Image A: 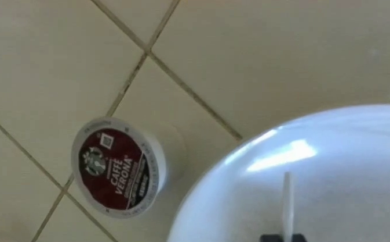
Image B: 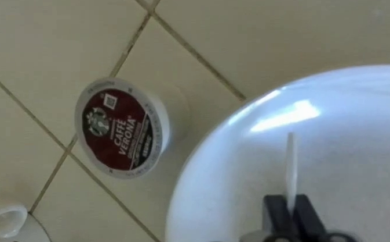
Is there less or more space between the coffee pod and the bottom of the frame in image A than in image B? Less
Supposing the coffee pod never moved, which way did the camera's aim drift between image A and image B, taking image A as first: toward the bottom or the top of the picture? The bottom
